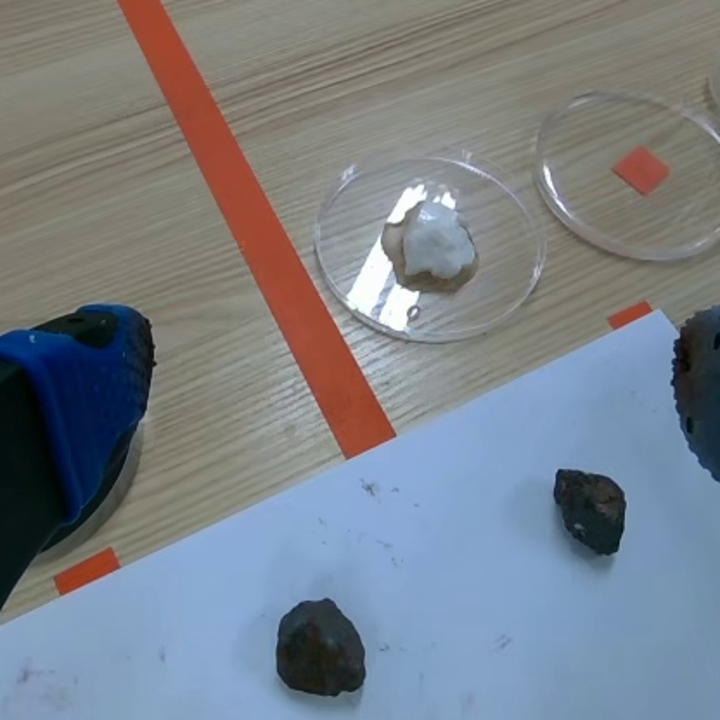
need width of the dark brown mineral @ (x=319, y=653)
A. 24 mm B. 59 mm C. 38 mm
A
